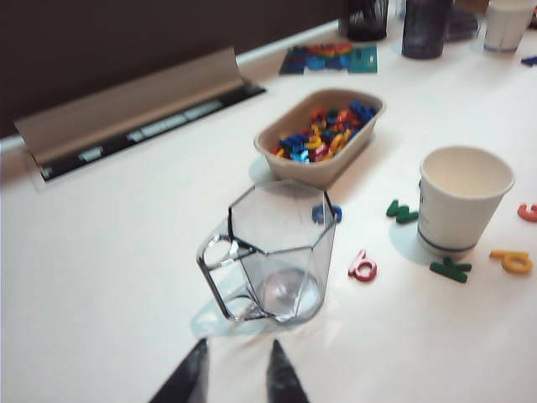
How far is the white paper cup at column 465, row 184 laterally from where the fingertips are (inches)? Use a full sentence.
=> Relative to the jaws, the side-to-side position of the white paper cup at column 465, row 184 is 7.3 inches to the right.
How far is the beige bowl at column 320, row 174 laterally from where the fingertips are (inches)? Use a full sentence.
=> Relative to the jaws, the side-to-side position of the beige bowl at column 320, row 174 is 2.2 inches to the right.
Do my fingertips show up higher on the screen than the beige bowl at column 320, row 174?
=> No.
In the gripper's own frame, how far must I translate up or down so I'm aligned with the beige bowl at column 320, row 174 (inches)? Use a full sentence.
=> The up/down move of the end effector in its own frame that lines it up with the beige bowl at column 320, row 174 is 3.9 inches down.
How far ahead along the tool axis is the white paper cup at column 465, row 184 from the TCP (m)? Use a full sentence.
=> Along where the gripper points, the separation between its tips and the white paper cup at column 465, row 184 is 0.260 metres.
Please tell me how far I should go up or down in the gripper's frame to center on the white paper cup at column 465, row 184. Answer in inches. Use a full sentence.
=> For the arm to point straight at the white paper cup at column 465, row 184, its up/down shift in the end effector's frame is 3.2 inches down.
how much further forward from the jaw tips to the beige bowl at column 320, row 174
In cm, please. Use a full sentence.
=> Measured along the approach axis, the fingertips are short of the beige bowl at column 320, row 174 by 32.4 centimetres.
